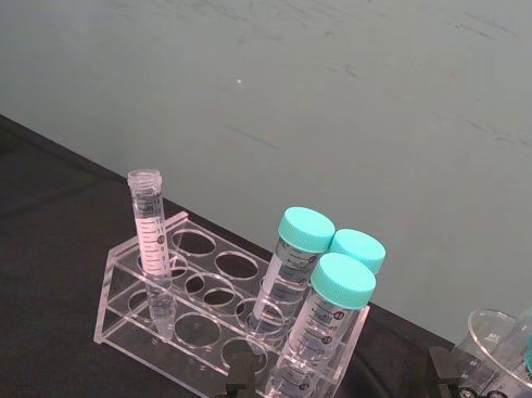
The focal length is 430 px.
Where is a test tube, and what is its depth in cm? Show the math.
Pixel: (143, 181)
Edge pixels: (141, 256), (168, 253)
Size in pixels = sqrt((168 - 141)^2 + (256 - 253)^2) = 27 px
Actual size: about 1.6 cm
Depth = focal length * actual size / size in pixels = 430 * 1.6 / 27 = 25.5 cm
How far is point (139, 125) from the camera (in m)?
0.85
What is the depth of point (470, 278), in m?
0.76
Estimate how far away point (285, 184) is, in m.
0.81
